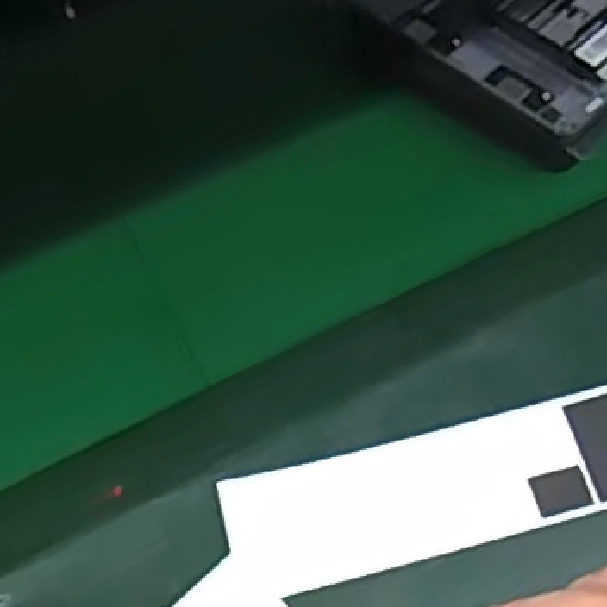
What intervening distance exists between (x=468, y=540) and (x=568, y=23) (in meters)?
0.299

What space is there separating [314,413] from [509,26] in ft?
0.838

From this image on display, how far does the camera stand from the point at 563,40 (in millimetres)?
560

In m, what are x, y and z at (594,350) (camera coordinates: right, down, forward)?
(0.137, 0.022, 0.468)

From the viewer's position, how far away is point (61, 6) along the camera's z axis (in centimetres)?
66.6

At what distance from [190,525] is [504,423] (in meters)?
0.150

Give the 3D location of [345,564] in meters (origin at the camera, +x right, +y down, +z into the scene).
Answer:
(0.018, 0.114, 0.433)

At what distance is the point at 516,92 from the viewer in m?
0.544

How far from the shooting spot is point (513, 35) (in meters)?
0.567

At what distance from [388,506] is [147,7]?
1.256ft

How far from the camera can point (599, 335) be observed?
0.471 meters

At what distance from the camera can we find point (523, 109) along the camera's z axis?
535mm

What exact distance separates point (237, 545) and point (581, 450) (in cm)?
16.1

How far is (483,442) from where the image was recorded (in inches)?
17.96

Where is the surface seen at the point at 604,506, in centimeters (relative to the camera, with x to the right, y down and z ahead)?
(13.3, 9.0, 43.4)

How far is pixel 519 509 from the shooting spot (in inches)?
17.19

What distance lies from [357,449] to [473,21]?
0.262 metres

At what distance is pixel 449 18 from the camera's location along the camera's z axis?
0.579 meters
